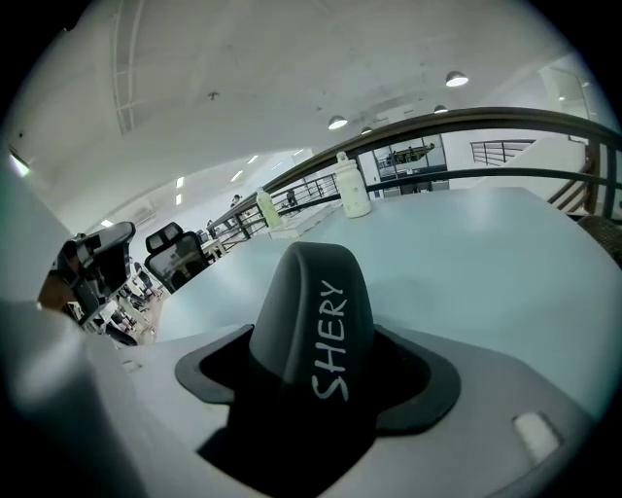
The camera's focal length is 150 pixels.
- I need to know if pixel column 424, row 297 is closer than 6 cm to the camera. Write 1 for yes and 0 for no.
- 0
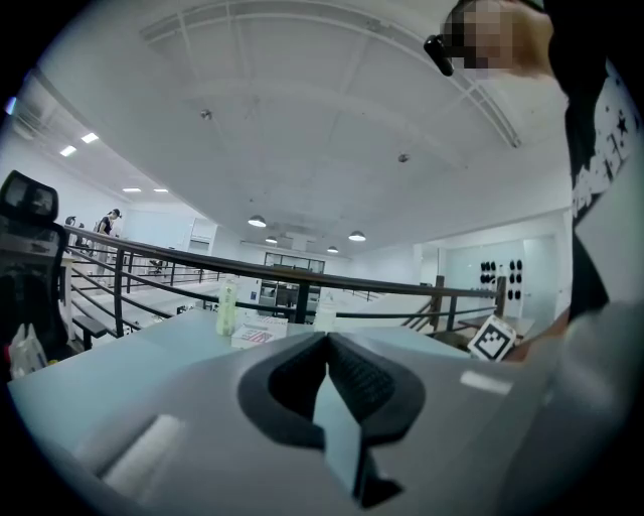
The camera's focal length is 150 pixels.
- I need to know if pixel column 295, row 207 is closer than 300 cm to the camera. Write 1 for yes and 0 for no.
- 0
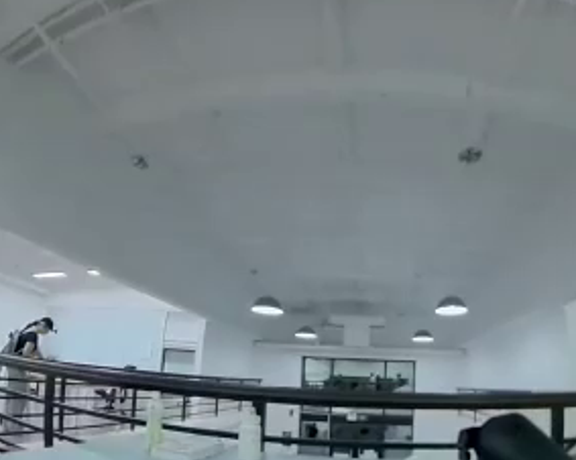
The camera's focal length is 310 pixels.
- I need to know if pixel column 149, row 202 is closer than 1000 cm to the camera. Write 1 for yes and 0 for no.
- 1
